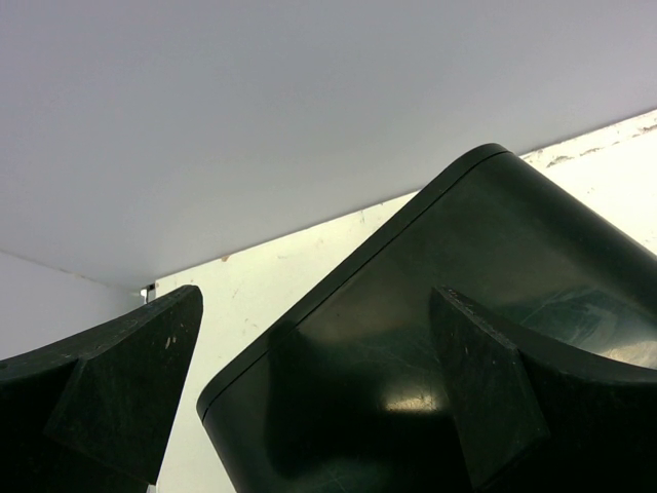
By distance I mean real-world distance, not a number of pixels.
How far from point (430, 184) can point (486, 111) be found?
15.0 cm

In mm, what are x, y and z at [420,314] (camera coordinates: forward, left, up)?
(154, -34, -24)

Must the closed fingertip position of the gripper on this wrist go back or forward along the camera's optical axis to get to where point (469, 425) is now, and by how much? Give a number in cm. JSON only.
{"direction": "back", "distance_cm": 3.8}

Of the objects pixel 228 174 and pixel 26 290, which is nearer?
pixel 228 174

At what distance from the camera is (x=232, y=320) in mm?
385

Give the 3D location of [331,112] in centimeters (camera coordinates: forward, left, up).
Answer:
(26.0, 0.0, 9.0)

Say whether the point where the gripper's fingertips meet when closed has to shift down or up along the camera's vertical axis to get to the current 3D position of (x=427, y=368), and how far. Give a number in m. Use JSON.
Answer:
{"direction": "down", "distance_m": 0.026}

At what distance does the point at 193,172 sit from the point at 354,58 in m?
0.138

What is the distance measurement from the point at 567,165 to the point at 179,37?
0.989ft

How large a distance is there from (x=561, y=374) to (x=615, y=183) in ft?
1.022

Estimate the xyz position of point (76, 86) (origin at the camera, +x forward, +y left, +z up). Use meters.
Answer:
(0.209, 0.135, 0.087)

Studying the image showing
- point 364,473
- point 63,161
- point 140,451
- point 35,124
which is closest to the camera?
point 140,451

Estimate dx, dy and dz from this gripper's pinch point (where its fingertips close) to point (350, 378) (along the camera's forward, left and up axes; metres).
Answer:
(0.006, -0.013, -0.033)

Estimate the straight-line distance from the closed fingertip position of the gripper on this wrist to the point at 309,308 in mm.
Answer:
24

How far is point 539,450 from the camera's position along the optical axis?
0.243ft

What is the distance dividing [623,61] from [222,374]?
1.037 ft

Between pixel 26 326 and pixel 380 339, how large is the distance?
0.325 metres

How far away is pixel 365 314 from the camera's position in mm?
162

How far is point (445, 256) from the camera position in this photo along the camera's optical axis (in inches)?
6.25

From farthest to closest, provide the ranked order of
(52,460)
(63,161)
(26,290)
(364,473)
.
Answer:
(26,290)
(63,161)
(364,473)
(52,460)

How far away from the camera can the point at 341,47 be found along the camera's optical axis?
218 millimetres

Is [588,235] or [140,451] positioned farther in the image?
[588,235]

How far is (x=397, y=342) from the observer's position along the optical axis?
0.505 ft

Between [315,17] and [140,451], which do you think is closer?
[140,451]

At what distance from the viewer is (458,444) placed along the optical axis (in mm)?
135

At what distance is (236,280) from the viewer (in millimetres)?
397

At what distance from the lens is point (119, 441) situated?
0.094 m
